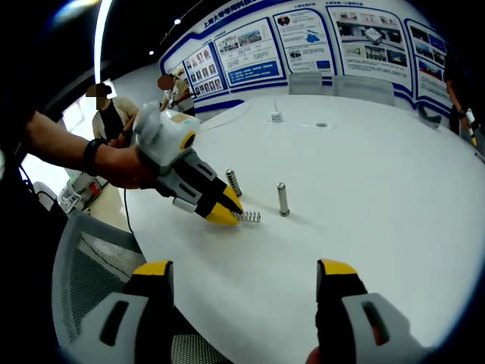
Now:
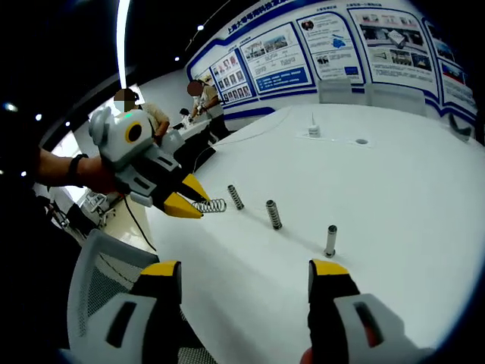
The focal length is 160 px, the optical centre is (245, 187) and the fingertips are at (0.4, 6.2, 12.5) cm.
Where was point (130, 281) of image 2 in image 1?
[107, 262]
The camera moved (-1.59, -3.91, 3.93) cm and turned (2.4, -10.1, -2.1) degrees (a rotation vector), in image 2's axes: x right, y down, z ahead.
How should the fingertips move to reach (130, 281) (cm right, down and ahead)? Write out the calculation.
In image 1: (107, 262)
Lens distortion: too large to triangulate
Depth ≈ 19.9 cm
Right of the camera ≈ -21.3 cm
Down from the camera ≈ 17.4 cm
From the fingertips = (right, down, depth) - fingertips = (-21.3, 17.4, 19.9) - (0.4, 6.2, 12.5) = (-21.7, 11.2, 7.4) cm
Between the fingers? no
